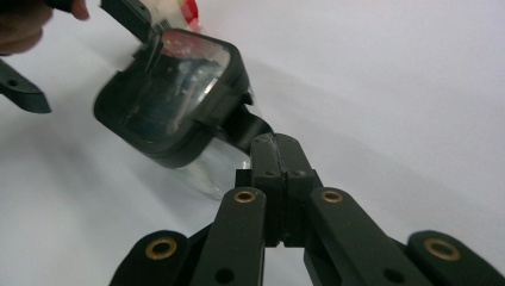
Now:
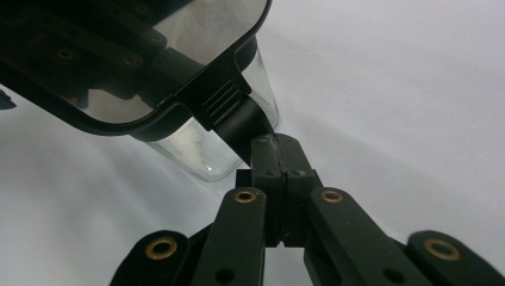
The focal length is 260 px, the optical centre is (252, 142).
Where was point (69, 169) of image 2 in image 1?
[95, 187]
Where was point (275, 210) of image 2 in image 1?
on the gripper
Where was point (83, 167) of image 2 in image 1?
[108, 185]
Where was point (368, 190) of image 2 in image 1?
hidden
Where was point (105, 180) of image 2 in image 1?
[126, 196]
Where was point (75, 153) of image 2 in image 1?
[100, 172]
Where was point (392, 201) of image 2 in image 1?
hidden
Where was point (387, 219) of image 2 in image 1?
hidden
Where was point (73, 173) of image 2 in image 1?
[98, 190]
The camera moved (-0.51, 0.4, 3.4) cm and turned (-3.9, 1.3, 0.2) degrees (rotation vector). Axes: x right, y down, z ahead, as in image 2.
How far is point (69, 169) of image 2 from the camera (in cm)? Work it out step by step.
Same point in image 1: (95, 187)
Lens distortion: small
Without the rotation = (95, 187) rotated by (3.9, -1.3, -0.2) degrees = (89, 170)
Shift in x = 89 − 69 = 20 px
Pixels from centre = 89 − 252 = -163 px
Depth = (focal length × move right − pixels from centre × move ahead) ÷ shift = (260 × (-0.51) − (-163) × 3.4) ÷ 20 = (-132.6 − (-554.2)) ÷ 20 = 421.6 ÷ 20 = 21.1 cm
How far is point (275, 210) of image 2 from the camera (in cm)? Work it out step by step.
Same point in image 1: it moves with the camera, so can't triangulate
Depth by eye ≈ 7.8 cm
